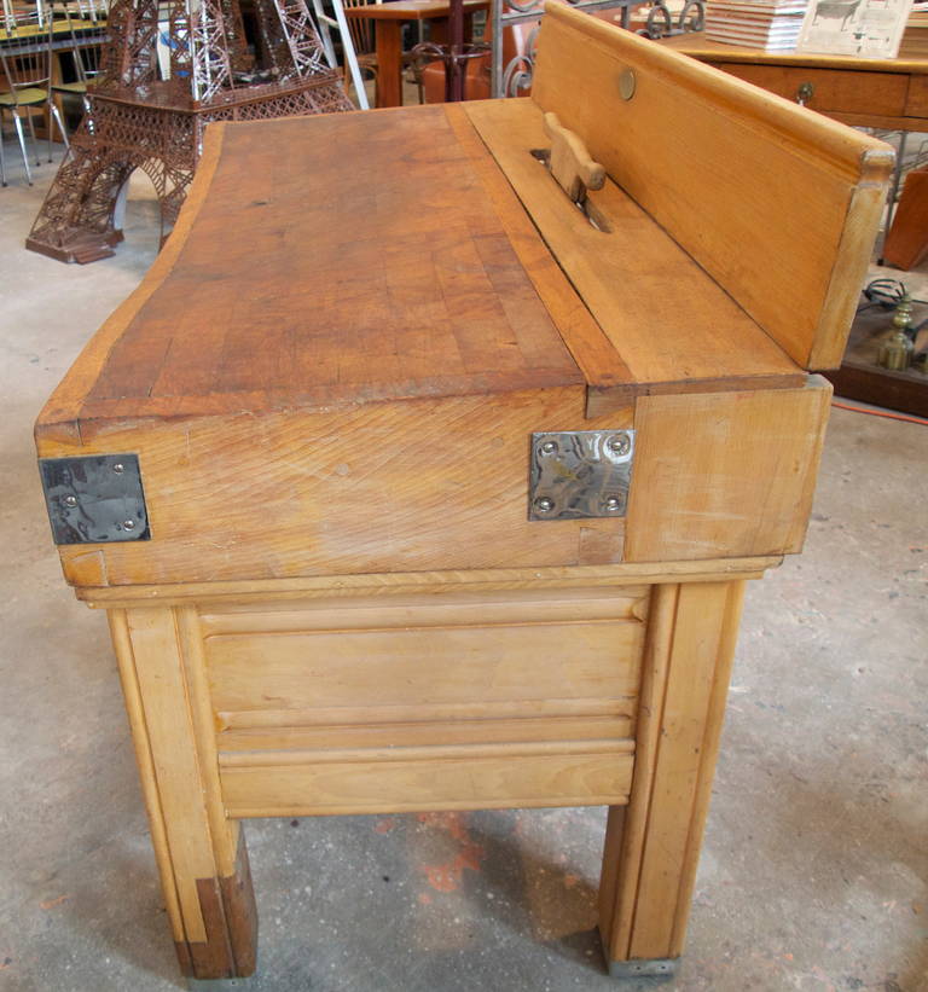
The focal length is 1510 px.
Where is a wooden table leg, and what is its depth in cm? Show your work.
Pixel: (668, 777)
Edges: (632, 973), (705, 585)
Apparent size = √((705 − 632)² + (973 − 585)²) = 395 px
Actual size ≈ 41.5 cm
Distance = focal length × actual size / apparent size = 1510 × 41.5 / 395 = 158.6 cm
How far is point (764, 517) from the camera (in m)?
1.38
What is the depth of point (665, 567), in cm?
140.9
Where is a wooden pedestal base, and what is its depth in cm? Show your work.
Pixel: (429, 724)
Edges: (134, 734), (719, 709)
Apparent size = √((719 − 134)² + (734 − 709)²) = 586 px
Actual size ≈ 60.3 cm
Distance = focal length × actual size / apparent size = 1510 × 60.3 / 586 = 155.4 cm
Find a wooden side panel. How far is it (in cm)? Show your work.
Pixel: (425, 700)
Edges: (215, 714), (636, 689)
Apparent size = √((636 − 215)² + (714 − 689)²) = 422 px
Actual size ≈ 43.4 cm
Distance = focal length × actual size / apparent size = 1510 × 43.4 / 422 = 155.3 cm
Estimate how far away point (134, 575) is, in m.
1.38
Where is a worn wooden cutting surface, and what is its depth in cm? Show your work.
Pixel: (402, 282)
Edges: (106, 324), (711, 282)
Apparent size = √((711 − 106)² + (324 − 282)²) = 606 px
Actual size ≈ 61.2 cm
Distance = focal length × actual size / apparent size = 1510 × 61.2 / 606 = 152.5 cm
